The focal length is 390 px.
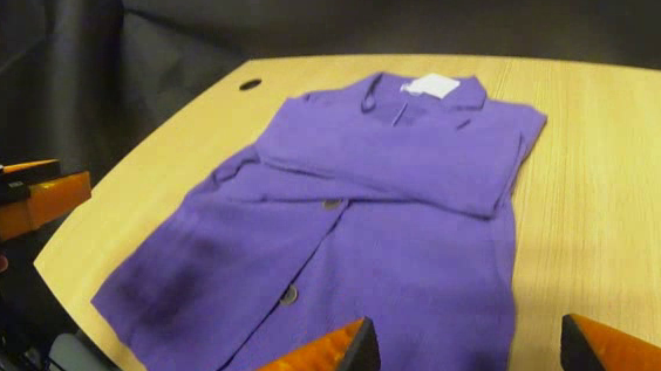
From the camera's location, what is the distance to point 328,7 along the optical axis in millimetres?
677

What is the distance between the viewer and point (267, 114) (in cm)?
65.9

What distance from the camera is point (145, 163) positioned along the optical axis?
25.58 inches

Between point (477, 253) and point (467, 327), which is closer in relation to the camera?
point (467, 327)

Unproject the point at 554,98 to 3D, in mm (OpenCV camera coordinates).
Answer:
(333, -152, 479)

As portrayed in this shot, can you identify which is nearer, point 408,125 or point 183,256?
point 183,256

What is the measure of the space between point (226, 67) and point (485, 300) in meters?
0.955

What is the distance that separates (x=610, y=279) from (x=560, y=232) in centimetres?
7.3

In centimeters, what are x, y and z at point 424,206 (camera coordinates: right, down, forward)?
(9.3, 2.4, 36.3)

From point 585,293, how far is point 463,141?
25.9 centimetres

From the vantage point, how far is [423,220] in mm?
349

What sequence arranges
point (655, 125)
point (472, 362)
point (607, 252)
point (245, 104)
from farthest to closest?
1. point (245, 104)
2. point (655, 125)
3. point (607, 252)
4. point (472, 362)

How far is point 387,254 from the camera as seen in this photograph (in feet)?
1.079

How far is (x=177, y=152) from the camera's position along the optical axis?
0.639m

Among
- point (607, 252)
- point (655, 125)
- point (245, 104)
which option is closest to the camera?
point (607, 252)

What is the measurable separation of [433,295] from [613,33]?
1.851ft

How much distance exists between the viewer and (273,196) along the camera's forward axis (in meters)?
0.425

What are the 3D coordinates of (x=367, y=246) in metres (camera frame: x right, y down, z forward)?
(0.032, 0.063, 0.342)

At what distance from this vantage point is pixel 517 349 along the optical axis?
229mm

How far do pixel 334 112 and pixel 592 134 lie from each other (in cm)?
37.4

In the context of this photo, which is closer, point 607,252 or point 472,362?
point 472,362

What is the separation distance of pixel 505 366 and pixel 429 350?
5.8 cm

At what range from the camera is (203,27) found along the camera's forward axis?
0.883 m
